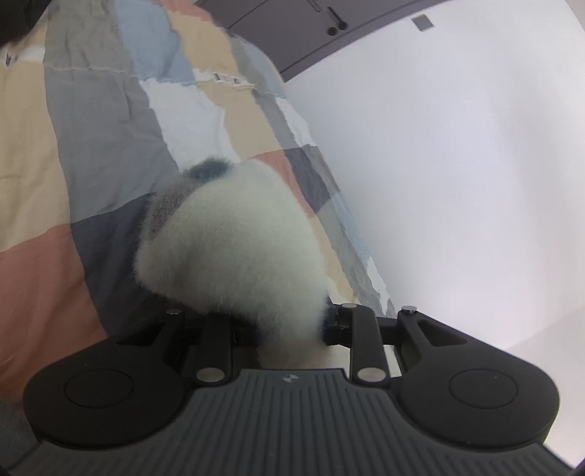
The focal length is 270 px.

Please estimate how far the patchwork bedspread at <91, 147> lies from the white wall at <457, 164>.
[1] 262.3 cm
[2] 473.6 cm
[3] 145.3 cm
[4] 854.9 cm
[3]
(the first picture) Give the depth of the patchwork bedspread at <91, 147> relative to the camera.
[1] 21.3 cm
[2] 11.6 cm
[1]
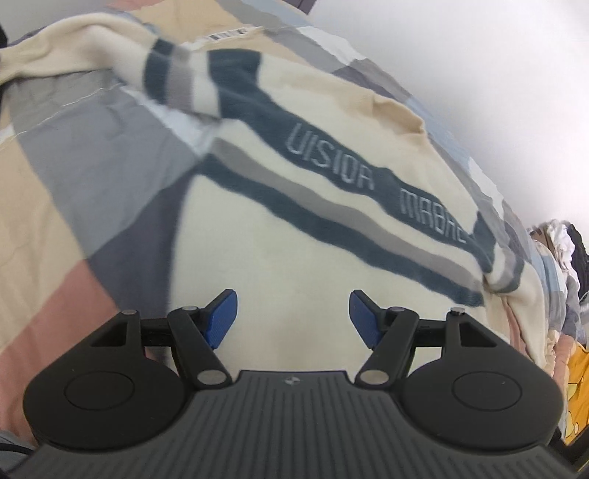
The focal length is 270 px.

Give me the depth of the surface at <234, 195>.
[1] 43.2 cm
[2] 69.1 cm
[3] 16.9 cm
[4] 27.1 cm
[4]
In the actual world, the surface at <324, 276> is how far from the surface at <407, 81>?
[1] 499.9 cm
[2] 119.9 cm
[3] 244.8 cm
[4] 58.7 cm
[2]
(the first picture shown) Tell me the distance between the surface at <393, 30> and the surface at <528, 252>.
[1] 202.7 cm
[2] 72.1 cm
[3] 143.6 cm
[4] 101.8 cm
[3]
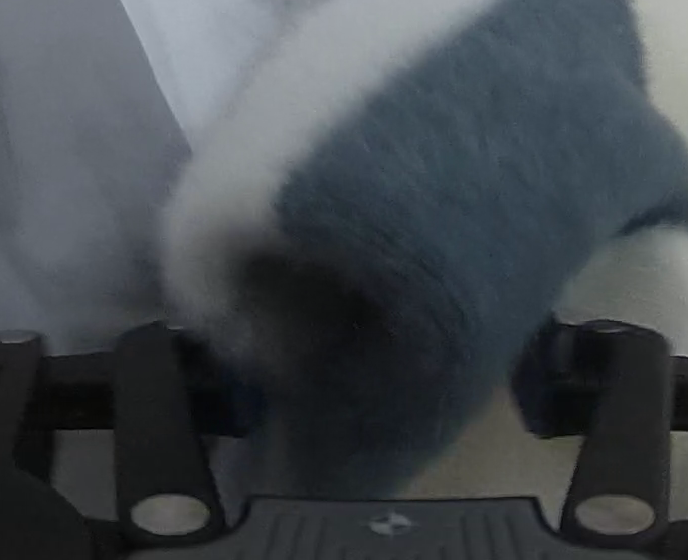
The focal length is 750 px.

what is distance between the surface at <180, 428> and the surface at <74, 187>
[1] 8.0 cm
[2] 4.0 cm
[1]
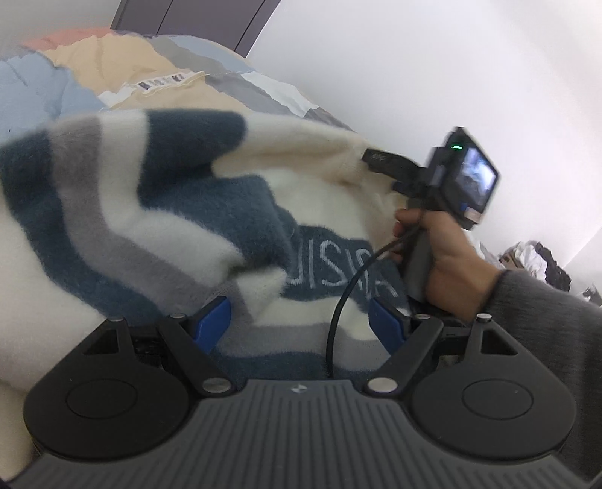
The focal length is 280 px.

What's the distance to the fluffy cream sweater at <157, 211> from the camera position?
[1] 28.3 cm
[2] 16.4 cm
[2]
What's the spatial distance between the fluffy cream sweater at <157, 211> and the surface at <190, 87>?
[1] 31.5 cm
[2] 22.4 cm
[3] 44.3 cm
[1]
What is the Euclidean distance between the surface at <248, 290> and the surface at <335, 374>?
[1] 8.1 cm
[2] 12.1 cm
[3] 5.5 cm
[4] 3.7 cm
[1]
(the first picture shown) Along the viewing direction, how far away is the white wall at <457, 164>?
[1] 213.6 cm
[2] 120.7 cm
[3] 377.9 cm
[2]
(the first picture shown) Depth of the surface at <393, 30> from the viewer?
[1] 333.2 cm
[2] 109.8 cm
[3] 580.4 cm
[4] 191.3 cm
[2]
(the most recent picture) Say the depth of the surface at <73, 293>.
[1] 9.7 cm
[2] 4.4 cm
[1]
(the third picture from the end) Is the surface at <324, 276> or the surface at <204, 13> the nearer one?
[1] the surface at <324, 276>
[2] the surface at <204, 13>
[1]
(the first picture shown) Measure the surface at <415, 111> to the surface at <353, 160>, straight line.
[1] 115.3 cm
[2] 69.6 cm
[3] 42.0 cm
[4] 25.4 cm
[3]
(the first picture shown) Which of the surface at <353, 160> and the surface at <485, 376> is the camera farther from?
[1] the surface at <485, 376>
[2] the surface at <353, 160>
[2]
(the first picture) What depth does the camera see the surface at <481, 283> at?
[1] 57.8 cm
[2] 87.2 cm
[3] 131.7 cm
[3]
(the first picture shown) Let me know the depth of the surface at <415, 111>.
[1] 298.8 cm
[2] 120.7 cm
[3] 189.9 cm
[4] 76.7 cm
[2]
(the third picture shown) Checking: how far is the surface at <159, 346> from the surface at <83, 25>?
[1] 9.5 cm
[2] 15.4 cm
[1]
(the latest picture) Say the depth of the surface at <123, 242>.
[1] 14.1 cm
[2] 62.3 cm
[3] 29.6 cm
[1]
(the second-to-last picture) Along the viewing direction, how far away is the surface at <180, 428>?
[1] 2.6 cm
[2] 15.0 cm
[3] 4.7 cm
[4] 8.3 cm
[4]
